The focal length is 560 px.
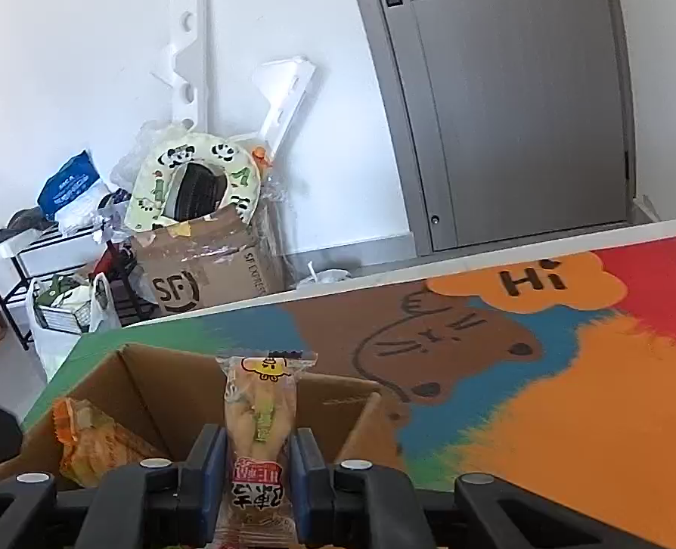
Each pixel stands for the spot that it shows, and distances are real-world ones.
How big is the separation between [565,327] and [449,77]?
59.87 inches

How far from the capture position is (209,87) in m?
1.745

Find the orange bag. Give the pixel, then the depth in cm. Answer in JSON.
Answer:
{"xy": [97, 449], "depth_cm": 23.4}

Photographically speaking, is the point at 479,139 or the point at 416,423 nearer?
the point at 416,423

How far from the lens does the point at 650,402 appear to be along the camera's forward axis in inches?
11.87

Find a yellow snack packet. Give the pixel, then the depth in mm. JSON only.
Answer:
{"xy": [259, 411], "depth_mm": 131}

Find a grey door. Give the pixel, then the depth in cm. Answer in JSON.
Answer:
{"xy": [505, 33], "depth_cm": 165.8}

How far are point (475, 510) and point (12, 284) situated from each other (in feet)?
8.002

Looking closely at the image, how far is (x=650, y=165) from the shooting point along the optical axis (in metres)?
1.681

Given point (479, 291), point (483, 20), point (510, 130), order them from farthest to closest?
point (510, 130)
point (483, 20)
point (479, 291)

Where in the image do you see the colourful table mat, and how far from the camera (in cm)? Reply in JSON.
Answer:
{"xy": [618, 411], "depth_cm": 30.3}

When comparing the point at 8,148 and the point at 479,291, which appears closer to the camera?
the point at 479,291

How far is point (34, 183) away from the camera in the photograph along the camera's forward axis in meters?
1.950

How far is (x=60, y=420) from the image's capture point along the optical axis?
24.0 cm

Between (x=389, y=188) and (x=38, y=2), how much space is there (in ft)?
4.597

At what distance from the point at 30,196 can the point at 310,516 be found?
7.414ft

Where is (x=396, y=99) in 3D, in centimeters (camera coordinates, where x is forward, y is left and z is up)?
(177.7, -20.0, 56.7)

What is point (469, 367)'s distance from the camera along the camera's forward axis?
0.374 m

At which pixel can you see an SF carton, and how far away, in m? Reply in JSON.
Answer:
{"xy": [203, 268], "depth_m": 1.723}

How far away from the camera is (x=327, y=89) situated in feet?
5.804

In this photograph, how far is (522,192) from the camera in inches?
75.21

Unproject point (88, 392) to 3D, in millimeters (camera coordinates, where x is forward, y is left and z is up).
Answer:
(267, 127, -61)
